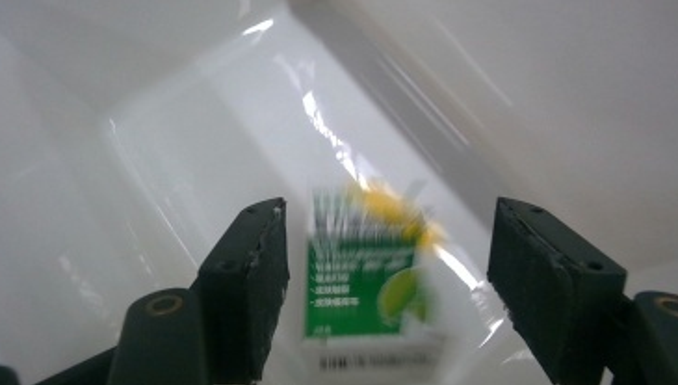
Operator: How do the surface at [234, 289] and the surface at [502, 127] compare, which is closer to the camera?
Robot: the surface at [234, 289]
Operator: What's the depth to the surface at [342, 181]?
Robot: 0.214 m
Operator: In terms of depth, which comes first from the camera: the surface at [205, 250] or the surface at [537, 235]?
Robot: the surface at [537, 235]
